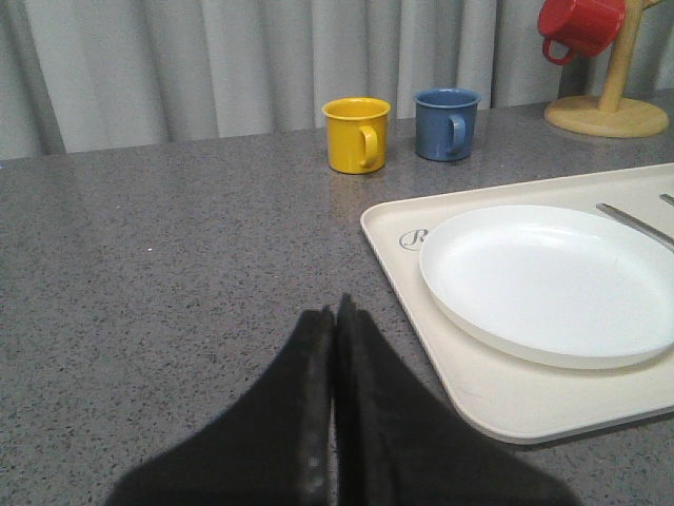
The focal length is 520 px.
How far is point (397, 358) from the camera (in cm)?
9.3
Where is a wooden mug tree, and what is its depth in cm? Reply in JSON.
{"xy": [612, 115], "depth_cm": 69.9}
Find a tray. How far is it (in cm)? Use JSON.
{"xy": [518, 401], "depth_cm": 29.5}
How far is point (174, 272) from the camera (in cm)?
42.6
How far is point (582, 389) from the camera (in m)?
0.301
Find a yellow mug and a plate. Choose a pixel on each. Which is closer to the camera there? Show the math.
Yellow mug: at (356, 118), depth ≈ 55.0 cm
Plate: at (558, 287), depth ≈ 38.4 cm
Depths: 38.4 < 55.0
Answer: plate
